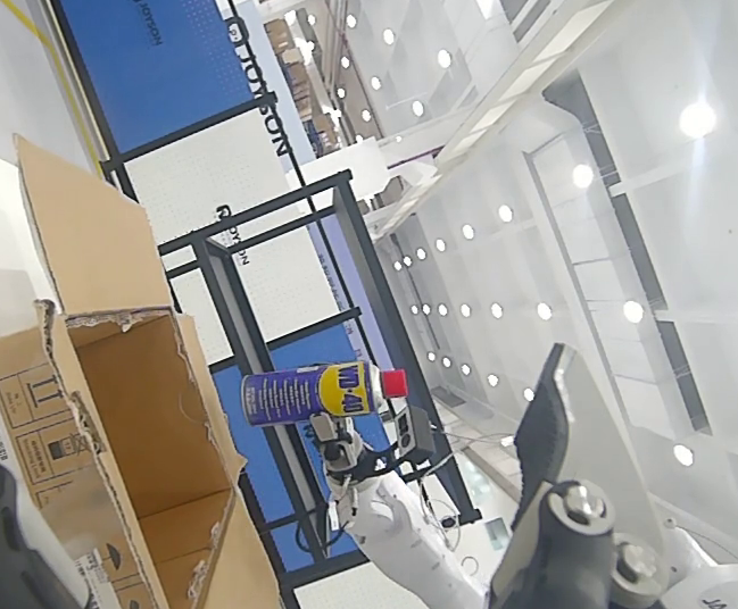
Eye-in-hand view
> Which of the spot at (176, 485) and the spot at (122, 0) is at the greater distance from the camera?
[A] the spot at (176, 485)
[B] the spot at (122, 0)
B
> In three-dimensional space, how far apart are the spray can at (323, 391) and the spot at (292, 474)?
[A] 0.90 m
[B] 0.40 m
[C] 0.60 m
C
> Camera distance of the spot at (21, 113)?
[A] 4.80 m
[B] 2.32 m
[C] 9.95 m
B
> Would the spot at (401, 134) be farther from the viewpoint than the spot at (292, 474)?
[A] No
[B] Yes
B
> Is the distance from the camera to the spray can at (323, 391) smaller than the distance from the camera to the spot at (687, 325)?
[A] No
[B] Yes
B
